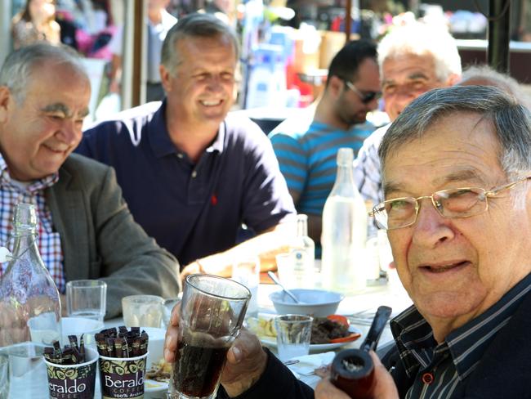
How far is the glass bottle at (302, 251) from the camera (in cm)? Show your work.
Edges: (303, 214), (302, 287)
Real size ≈ 29.1 cm
Apparent size = √((303 - 302)² + (287 - 214)²) = 73 px
Focal length ≈ 830 px
Distance from the camera = focal length · real size / apparent size = 830 · 29.1 / 73 = 330.9 cm
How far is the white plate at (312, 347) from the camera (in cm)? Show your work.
Edges: (264, 346), (360, 335)
Real size ≈ 29.7 cm
Apparent size = √((360 - 264)² + (346 - 335)²) = 97 px
Distance from the camera = focal length · real size / apparent size = 830 · 29.7 / 97 = 254.1 cm
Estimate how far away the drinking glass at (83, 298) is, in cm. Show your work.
Edges: (86, 279), (86, 318)
Real size ≈ 12.5 cm
Apparent size = 318 - 279 = 39 px
Distance from the camera = focal length · real size / apparent size = 830 · 12.5 / 39 = 266.0 cm
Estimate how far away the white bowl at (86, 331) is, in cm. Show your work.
Edges: (61, 325), (103, 327)
Real size ≈ 12.2 cm
Apparent size = √((103 - 61)² + (327 - 325)²) = 42 px
Distance from the camera = focal length · real size / apparent size = 830 · 12.2 / 42 = 241.1 cm
